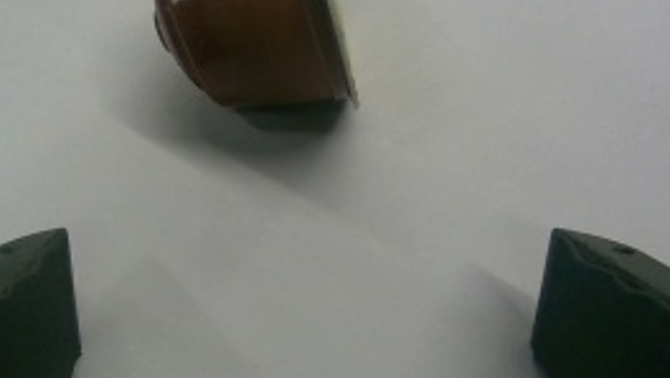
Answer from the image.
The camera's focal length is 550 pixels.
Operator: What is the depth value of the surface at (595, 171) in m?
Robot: Looks like 0.132 metres.
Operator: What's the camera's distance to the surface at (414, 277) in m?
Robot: It's 0.111 metres away.
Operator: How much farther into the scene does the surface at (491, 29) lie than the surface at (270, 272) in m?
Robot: Roughly 0.044 metres farther from the camera.
